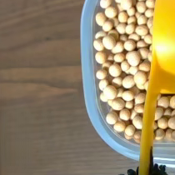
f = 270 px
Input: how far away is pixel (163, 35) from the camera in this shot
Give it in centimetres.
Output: 11.8
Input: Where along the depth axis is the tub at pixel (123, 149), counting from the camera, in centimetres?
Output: 14.3
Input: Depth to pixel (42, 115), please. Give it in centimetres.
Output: 26.4
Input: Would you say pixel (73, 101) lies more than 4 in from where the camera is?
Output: Yes.
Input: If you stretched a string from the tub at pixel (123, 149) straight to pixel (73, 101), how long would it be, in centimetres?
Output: 11.1
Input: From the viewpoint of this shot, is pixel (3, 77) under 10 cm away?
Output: No.
